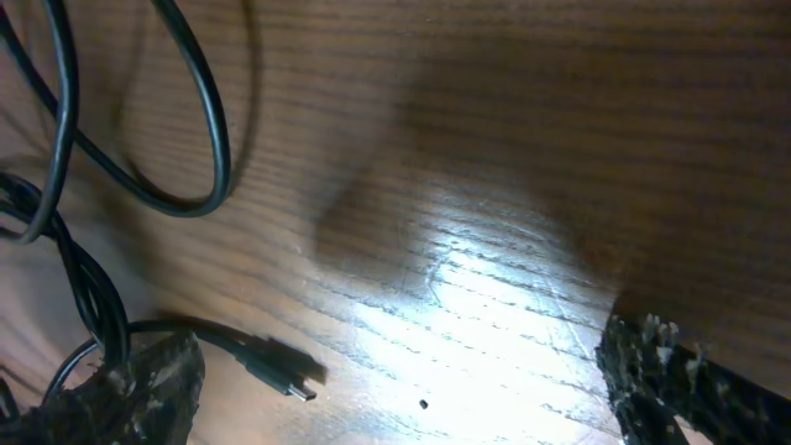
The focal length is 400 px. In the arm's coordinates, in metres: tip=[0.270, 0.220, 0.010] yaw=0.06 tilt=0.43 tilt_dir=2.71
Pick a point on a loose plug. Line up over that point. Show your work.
Loose plug: at (268, 367)
Spot straight below the gripper: (420, 326)
Offset right in the image ≈ -0.056 m
Offset up in the image ≈ -0.027 m
Image right, in the arm's axes = (cos(yaw), sin(yaw)) = (cos(0.06), sin(0.06)) = (0.998, 0.060)
Image up, in the arm's axes = (-sin(yaw), cos(yaw)) = (-0.060, 0.998)
Move = offset right × image right + offset up × image up = -0.056 × (0.998, 0.060) + (-0.027) × (-0.060, 0.998) = (-0.054, -0.030) m
Goal = tip + move = (0.270, 0.220) + (-0.054, -0.030) = (0.216, 0.190) m
Length of the move = √((-0.054)² + (-0.030)²) = 0.062 m
Lined up already (within 0.02 m)? 0.062 ≥ 0.02, so no
